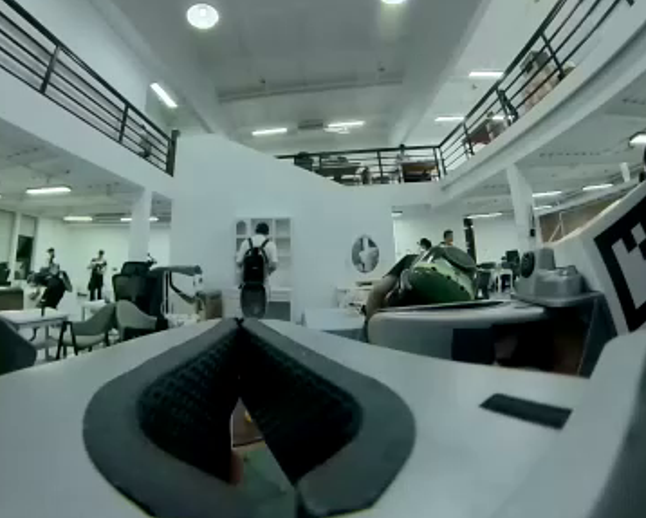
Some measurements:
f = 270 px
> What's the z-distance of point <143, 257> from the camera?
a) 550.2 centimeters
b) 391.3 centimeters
b)
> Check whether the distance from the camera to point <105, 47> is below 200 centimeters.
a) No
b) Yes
a)
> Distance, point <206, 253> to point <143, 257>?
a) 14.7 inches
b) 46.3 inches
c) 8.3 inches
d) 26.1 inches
b)
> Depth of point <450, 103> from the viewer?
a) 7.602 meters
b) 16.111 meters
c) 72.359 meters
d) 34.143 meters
a)
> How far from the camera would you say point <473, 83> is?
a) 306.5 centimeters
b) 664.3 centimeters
b)
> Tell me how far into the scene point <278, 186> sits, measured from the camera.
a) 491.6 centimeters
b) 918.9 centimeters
a)
